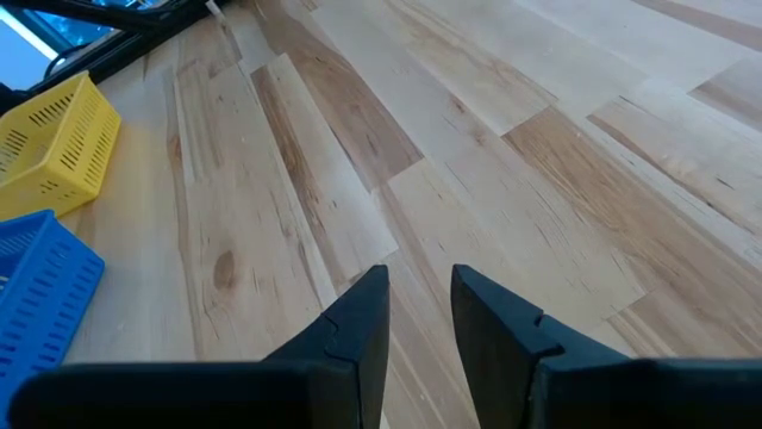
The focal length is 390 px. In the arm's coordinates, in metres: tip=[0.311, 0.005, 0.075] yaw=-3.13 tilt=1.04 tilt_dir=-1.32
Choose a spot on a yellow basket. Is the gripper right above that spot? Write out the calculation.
Yellow basket: pixel (60, 129)
Where the gripper would land: (482, 363)
Offset right in the picture ≈ -0.338 m
Offset up in the picture ≈ 0.218 m
Picture right, in the arm's axes = (cos(yaw), sin(yaw)) = (cos(-3.13), sin(-3.13)) = (-1.000, -0.012)
Picture up, in the arm's axes = (-sin(yaw), cos(yaw)) = (0.012, -1.000)
Move = offset right · picture right + offset up · picture up = -0.338 · (-1.000, -0.012) + 0.218 · (0.012, -1.000) = (0.341, -0.214) m
Target = tip + move = (0.311, 0.005) + (0.341, -0.214) = (0.652, -0.209) m
Distance to move = √(0.341² + (-0.214)²) = 0.403 m
Lined up (within 0.02 m)? 0.403 ≥ 0.02, so no
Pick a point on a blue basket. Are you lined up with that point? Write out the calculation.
Blue basket: pixel (51, 268)
Where the gripper would land: (482, 363)
Offset right in the picture ≈ -0.274 m
Offset up in the picture ≈ 0.075 m
Picture right, in the arm's axes = (cos(yaw), sin(yaw)) = (cos(-3.13), sin(-3.13)) = (-1.000, -0.012)
Picture up, in the arm's axes = (-sin(yaw), cos(yaw)) = (0.012, -1.000)
Move = offset right · picture right + offset up · picture up = -0.274 · (-1.000, -0.012) + 0.075 · (0.012, -1.000) = (0.275, -0.072) m
Target = tip + move = (0.311, 0.005) + (0.275, -0.072) = (0.586, -0.067) m
Distance to move = √(0.275² + (-0.072)²) = 0.284 m
Lined up (within 0.02 m)? 0.284 ≥ 0.02, so no
